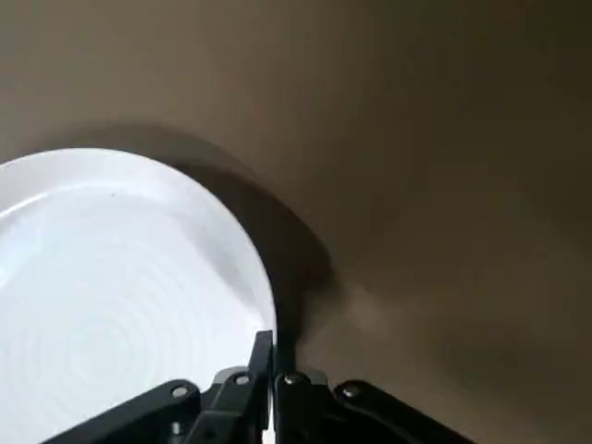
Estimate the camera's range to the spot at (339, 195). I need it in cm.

I'd say 16.6 centimetres.

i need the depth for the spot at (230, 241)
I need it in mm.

Approximately 156 millimetres.

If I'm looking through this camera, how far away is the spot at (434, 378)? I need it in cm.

Around 16.3 centimetres.

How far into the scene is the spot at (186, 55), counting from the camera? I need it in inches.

Roughly 6.7 inches from the viewpoint.

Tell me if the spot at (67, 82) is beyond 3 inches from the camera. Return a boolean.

true

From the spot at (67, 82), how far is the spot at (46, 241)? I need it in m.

Around 0.076 metres.

